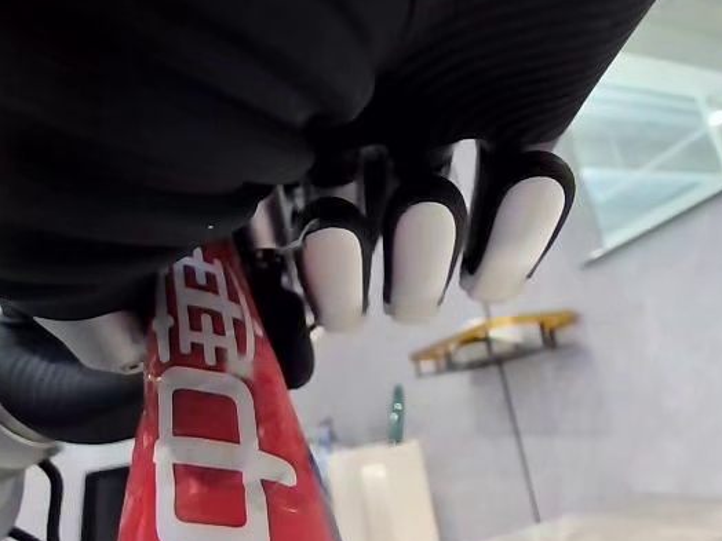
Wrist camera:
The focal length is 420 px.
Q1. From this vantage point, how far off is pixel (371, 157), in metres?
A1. 0.112

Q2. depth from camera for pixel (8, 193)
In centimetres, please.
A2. 5.7

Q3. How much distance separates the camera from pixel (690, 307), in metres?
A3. 0.445

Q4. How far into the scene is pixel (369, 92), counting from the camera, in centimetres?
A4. 6.5

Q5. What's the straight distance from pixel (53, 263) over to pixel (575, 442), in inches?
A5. 26.7

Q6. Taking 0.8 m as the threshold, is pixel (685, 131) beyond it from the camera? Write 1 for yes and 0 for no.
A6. 0

